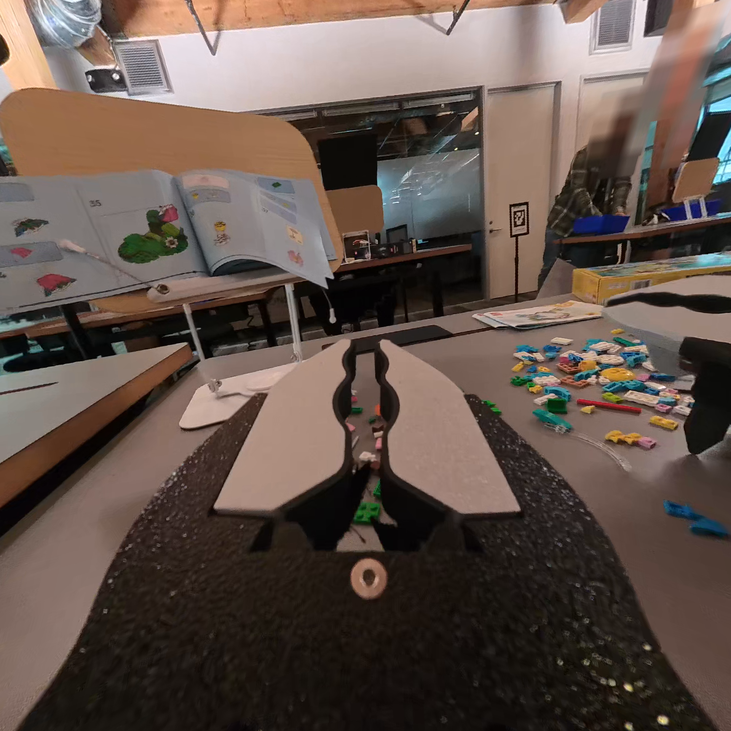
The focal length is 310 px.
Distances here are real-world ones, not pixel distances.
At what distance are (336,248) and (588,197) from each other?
278.8cm

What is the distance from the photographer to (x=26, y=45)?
6.072ft

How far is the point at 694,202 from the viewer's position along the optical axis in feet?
7.003

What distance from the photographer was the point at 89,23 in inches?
82.78

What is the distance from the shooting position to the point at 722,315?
0.620ft

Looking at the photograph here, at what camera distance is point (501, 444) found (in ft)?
0.258

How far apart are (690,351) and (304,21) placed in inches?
173.57

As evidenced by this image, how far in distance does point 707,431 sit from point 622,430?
0.053 metres

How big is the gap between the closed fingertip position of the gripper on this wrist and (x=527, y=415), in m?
0.231

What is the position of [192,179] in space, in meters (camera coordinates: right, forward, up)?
(-0.204, 0.361, 0.220)

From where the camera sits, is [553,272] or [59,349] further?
[553,272]

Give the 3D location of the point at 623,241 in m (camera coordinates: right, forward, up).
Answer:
(1.833, 2.176, 0.882)

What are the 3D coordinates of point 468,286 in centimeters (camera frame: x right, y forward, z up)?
(143.3, 425.2, 109.5)

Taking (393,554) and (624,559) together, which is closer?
(393,554)

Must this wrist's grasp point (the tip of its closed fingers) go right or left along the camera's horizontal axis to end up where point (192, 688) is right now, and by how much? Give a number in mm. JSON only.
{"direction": "left", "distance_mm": 22}

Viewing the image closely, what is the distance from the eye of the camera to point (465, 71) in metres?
3.379

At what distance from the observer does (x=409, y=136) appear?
358.4cm

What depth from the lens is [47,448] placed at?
11.88 inches

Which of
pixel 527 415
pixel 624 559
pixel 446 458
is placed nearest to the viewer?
pixel 446 458

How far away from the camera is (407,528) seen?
2.94 inches

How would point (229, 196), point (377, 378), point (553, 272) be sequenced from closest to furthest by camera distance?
point (377, 378) < point (229, 196) < point (553, 272)

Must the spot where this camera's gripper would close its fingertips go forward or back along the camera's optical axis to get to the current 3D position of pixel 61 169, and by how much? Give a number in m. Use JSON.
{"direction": "forward", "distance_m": 0.170}

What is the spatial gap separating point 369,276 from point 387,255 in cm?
15.5

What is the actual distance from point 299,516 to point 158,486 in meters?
0.288

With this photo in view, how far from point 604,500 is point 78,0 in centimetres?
356.4

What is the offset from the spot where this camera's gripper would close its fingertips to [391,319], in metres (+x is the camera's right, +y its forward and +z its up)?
(0.166, 1.815, 0.286)

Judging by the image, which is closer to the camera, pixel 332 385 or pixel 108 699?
pixel 108 699
